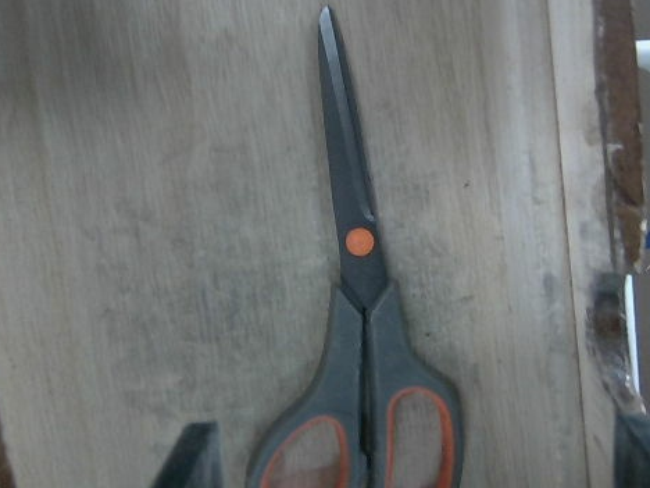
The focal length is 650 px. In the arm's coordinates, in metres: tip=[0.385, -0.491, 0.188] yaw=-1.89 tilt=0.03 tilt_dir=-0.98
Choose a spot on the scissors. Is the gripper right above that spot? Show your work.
Scissors: pixel (359, 326)
Spot straight below the gripper: (397, 348)
Error right in the picture: about -0.013 m
Error up in the picture: about 0.008 m
Picture right, in the arm's axes = (cos(yaw), sin(yaw)) = (cos(-1.89), sin(-1.89)) = (-0.314, -0.949)
Picture up, in the arm's axes = (-sin(yaw), cos(yaw)) = (0.949, -0.314)
Move = error right * picture right + error up * picture up = -0.013 * (-0.314, -0.949) + 0.008 * (0.949, -0.314) = (0.012, 0.010) m
Target = tip + move = (0.385, -0.491) + (0.012, 0.010) = (0.397, -0.481) m
Length of the move = sqrt(0.012^2 + 0.010^2) = 0.016 m
Lined up (within 0.02 m)? 0.016 < 0.02, so yes
